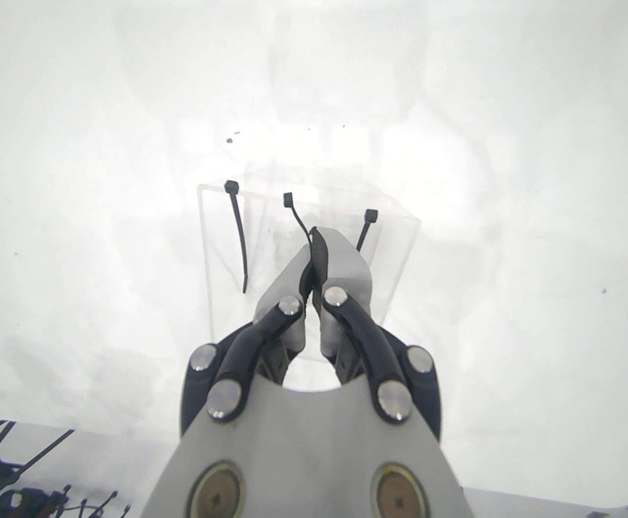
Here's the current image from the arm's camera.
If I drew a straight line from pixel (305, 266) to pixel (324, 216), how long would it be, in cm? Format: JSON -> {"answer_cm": 4.1}
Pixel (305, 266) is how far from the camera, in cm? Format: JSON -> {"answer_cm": 10.4}
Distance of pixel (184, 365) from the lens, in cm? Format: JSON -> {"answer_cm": 21.1}
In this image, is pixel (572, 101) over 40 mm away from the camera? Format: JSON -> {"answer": true}
